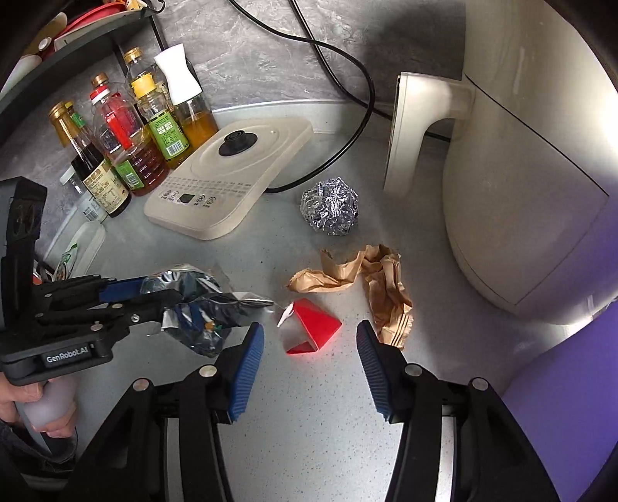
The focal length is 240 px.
1. Compare the depth of the spot at pixel (213, 187) and the spot at pixel (319, 309). Which is farther?
The spot at pixel (213, 187).
2. Tell me the distance from the viewpoint to the spot at pixel (184, 150).
12.8 in.
3. Nearer to camera: the spot at pixel (327, 101), or the spot at pixel (276, 331)?
The spot at pixel (276, 331).
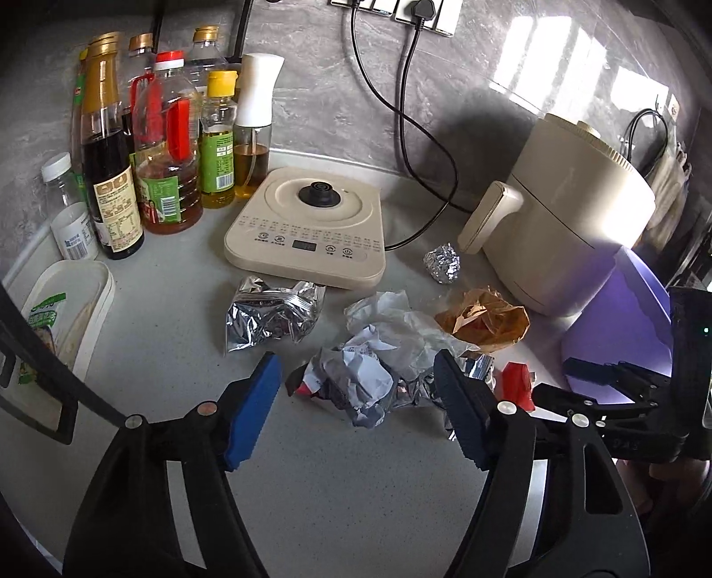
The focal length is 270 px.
4. Compare the depth of the spot at pixel (454, 507) and the spot at pixel (498, 290). Which is farther?
The spot at pixel (498, 290).
5. Tell me the distance from the viewpoint to the spot at pixel (559, 302).
11.9 in.
6. Nearer to camera: the spot at pixel (144, 192), or the spot at pixel (339, 98)?
The spot at pixel (144, 192).
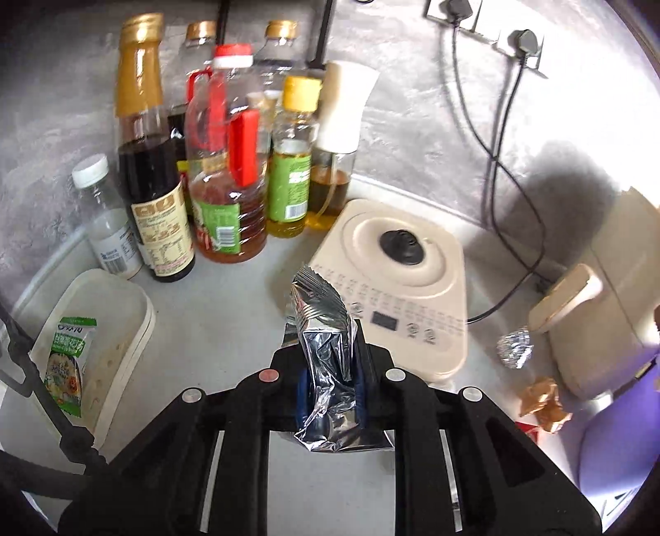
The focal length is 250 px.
7. Compare the depth of the spot at pixel (467, 366) and the spot at pixel (225, 64). Which is farther?
The spot at pixel (467, 366).
8. Tell me the distance from the viewpoint to the spot at pixel (367, 321).
8.3 in.
9. Nearer to camera: the spot at pixel (437, 309), or the spot at pixel (442, 161)?
The spot at pixel (437, 309).
